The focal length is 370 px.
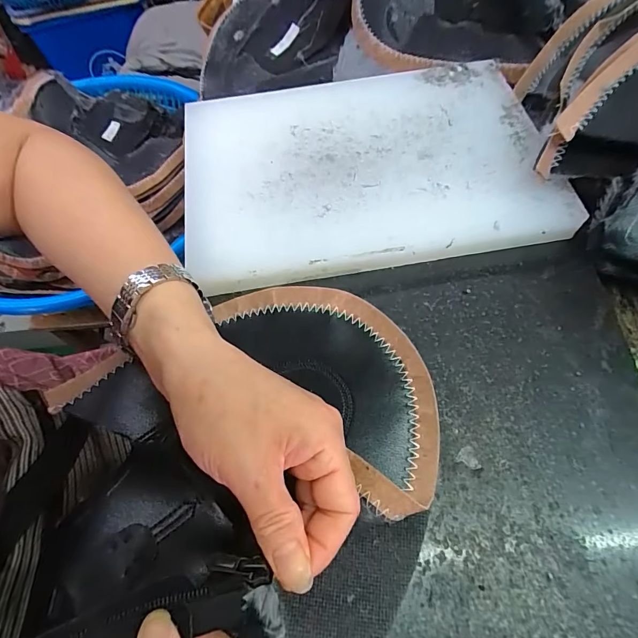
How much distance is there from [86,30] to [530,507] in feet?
5.373

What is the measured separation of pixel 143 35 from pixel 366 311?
1204mm

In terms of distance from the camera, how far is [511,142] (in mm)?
309

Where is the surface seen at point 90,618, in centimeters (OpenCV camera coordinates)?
(-9.2, 12.1, 14.9)

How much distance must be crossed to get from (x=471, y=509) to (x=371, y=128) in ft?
0.980

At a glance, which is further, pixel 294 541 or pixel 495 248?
pixel 495 248

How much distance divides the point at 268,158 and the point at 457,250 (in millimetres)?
175

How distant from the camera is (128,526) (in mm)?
197

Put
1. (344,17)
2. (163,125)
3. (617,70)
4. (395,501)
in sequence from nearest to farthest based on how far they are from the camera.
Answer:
(395,501), (617,70), (344,17), (163,125)

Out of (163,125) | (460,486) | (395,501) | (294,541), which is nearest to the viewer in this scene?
(294,541)

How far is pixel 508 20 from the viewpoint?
14.44 inches

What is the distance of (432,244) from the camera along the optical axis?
0.894 feet

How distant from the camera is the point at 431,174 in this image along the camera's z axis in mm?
294

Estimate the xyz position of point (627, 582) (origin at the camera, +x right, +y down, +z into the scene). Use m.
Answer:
(0.166, 0.141, 0.198)

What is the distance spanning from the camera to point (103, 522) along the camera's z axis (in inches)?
7.85

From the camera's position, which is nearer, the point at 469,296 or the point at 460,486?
the point at 460,486

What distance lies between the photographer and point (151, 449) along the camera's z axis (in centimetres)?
22.4

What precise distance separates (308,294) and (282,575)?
0.162m

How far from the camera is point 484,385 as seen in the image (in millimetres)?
248

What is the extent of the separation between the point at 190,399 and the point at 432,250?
0.206 meters

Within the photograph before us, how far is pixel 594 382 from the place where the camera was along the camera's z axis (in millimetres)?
244

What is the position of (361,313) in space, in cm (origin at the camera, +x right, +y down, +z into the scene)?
(2.8, -0.3, 24.9)

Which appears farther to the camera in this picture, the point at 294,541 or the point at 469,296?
the point at 469,296
